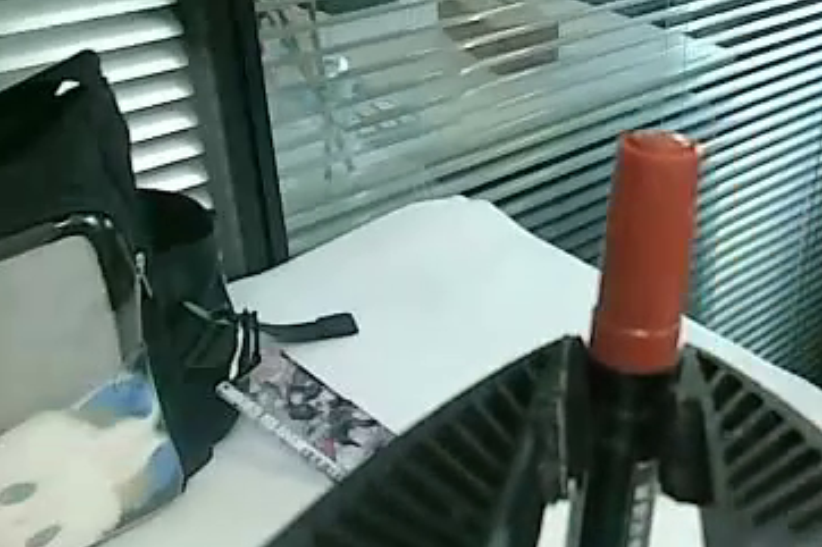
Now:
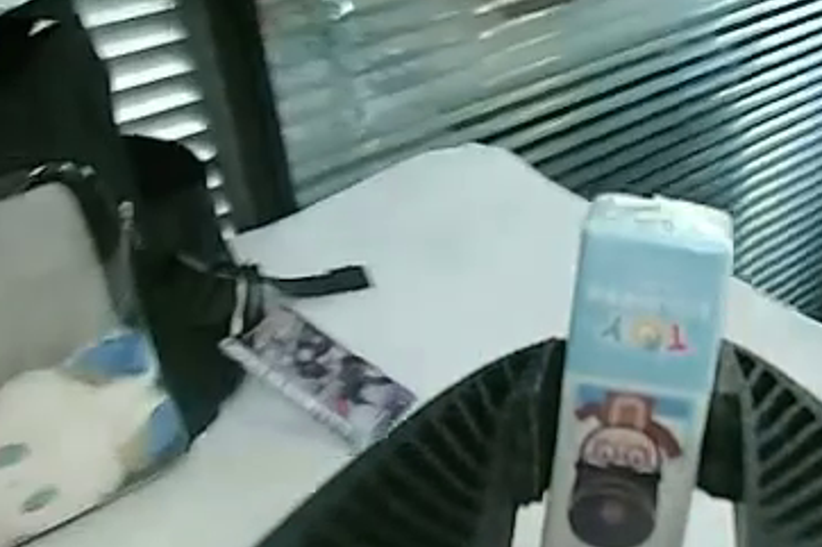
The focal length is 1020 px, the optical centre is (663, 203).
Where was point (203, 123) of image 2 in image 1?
[203, 175]
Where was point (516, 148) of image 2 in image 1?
[498, 200]
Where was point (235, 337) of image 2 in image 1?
[231, 381]
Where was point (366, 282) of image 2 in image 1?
[355, 328]
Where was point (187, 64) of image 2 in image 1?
[191, 120]
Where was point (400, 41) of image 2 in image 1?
[392, 97]
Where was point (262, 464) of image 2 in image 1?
[254, 503]
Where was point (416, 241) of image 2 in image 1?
[403, 289]
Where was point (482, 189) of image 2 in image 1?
[465, 239]
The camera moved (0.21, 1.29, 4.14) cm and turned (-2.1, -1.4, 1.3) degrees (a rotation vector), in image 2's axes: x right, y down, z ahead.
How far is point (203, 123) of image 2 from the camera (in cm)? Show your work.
Same point in image 1: (203, 175)
Lens distortion: small
Without the rotation = (203, 175) rotated by (2.1, 1.4, -1.3) degrees = (231, 148)
Shift in x = 231 - 203 = 28 px
Pixels from centre = 231 - 663 = -432 px
Depth = (focal length · move right - pixels from centre · move ahead) / shift = (1020 · 0.21 - (-432) · 4.14) / 28 = (214.2 - (-1788.48)) / 28 = 2002.68 / 28 = 71.5 cm
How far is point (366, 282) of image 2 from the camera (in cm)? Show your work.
Same point in image 1: (355, 328)
Lens distortion: small
Without the rotation = (355, 328) rotated by (2.1, 1.4, -1.3) degrees = (386, 296)
Shift in x = 386 - 366 = 20 px
Pixels from centre = 386 - 663 = -277 px
Depth = (focal length · move right - pixels from centre · move ahead) / shift = (1020 · 0.21 - (-277) · 4.14) / 20 = (214.2 - (-1146.78)) / 20 = 1360.98 / 20 = 68.0 cm
